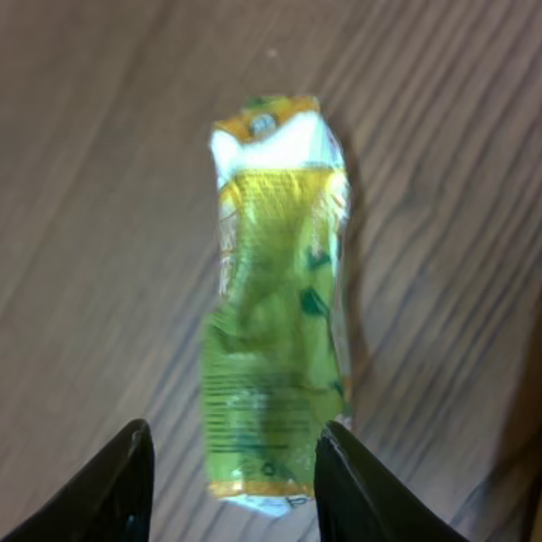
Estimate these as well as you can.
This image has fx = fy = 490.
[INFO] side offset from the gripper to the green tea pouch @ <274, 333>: 1.4 centimeters right
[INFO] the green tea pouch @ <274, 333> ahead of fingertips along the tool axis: 6.6 centimeters
